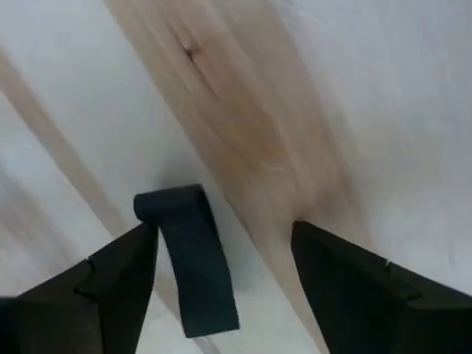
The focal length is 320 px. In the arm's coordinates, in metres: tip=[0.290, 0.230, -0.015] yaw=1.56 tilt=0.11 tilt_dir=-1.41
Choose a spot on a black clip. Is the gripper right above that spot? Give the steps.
Black clip: at (188, 258)
Spot straight below the gripper: (227, 233)
Error right in the picture ≈ -0.013 m
Error up in the picture ≈ -0.005 m
Picture right, in the arm's axes = (cos(yaw), sin(yaw)) = (cos(1.56), sin(1.56)) = (0.011, 1.000)
Picture up, in the arm's axes = (-sin(yaw), cos(yaw)) = (-1.000, 0.011)
Move = error right * picture right + error up * picture up = -0.013 * (0.011, 1.000) + (-0.005) * (-1.000, 0.011) = (0.005, -0.013) m
Target = tip + move = (0.290, 0.230) + (0.005, -0.013) = (0.295, 0.217) m
Length of the move = sqrt(0.005^2 + (-0.013)^2) = 0.014 m
Lined up (within 0.02 m)? 0.014 < 0.02, so yes
